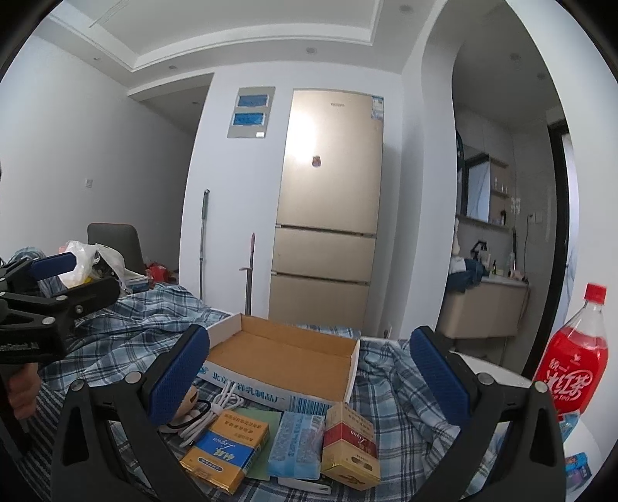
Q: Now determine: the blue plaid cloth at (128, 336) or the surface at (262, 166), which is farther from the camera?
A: The surface at (262, 166)
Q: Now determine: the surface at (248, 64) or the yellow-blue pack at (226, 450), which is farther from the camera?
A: The surface at (248, 64)
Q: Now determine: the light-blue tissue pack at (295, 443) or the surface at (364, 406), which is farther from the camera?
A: The surface at (364, 406)
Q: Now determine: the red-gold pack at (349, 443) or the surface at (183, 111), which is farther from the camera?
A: The surface at (183, 111)
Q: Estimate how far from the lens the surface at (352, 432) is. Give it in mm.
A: Approx. 176 millimetres
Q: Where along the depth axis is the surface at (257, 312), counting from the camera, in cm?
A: Approx. 178.9 centimetres
